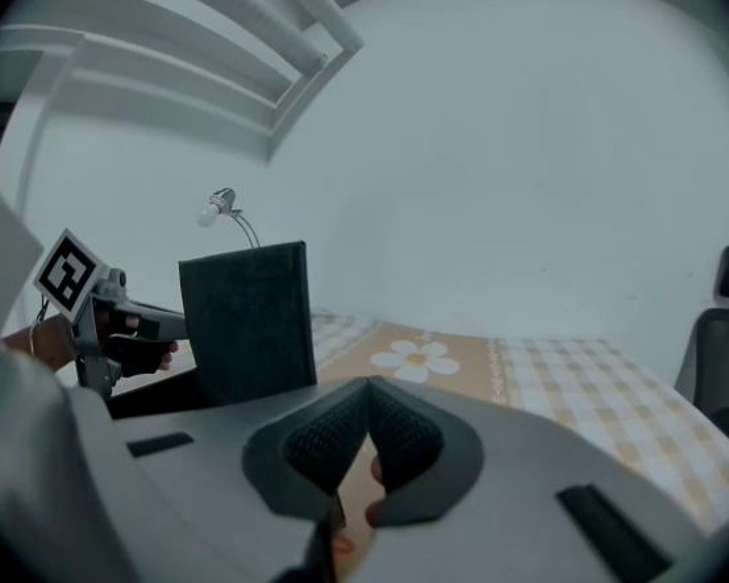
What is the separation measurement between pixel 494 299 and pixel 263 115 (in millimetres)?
1265

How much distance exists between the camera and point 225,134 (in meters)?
0.594

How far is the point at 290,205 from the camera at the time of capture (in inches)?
29.36

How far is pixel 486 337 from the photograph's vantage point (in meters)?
0.463

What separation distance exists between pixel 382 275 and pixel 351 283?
11.3 cm

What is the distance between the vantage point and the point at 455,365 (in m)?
0.358

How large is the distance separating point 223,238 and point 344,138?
0.604 m

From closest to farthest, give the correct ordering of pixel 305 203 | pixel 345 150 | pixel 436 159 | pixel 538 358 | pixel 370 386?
pixel 370 386
pixel 538 358
pixel 436 159
pixel 345 150
pixel 305 203

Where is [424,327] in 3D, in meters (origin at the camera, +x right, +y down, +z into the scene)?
(0.172, 0.104, 0.555)

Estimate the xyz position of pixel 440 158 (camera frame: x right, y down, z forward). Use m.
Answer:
(0.209, -0.363, 0.455)

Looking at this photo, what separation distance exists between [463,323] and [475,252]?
19.1cm

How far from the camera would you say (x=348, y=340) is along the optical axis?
0.509 meters

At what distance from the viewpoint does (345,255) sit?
64.9cm

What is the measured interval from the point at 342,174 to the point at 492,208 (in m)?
0.482

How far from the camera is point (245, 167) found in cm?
70.7

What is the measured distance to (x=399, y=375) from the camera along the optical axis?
34.1 centimetres

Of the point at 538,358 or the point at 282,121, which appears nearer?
the point at 538,358

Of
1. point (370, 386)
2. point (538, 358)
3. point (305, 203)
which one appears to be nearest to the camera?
point (370, 386)

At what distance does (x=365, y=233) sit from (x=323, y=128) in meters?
0.479

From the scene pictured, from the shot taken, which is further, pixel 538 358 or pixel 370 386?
pixel 538 358

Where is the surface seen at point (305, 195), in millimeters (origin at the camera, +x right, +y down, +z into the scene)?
(-229, -371, 698)

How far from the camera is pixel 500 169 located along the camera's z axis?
38.8 cm
